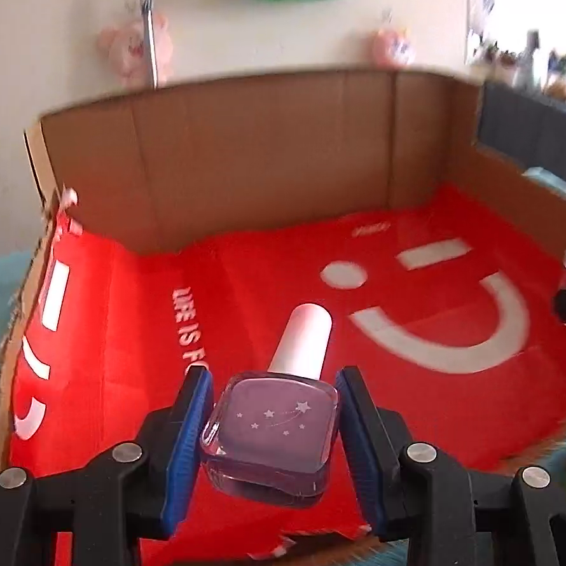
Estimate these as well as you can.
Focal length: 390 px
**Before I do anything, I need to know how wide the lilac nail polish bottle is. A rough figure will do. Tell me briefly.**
The lilac nail polish bottle: about 3 centimetres.

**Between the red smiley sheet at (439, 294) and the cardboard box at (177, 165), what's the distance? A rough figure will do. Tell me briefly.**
Roughly 21 centimetres.

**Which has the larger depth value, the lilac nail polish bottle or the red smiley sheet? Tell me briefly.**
The red smiley sheet, I'd say.

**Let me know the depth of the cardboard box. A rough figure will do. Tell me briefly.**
28 centimetres, roughly.

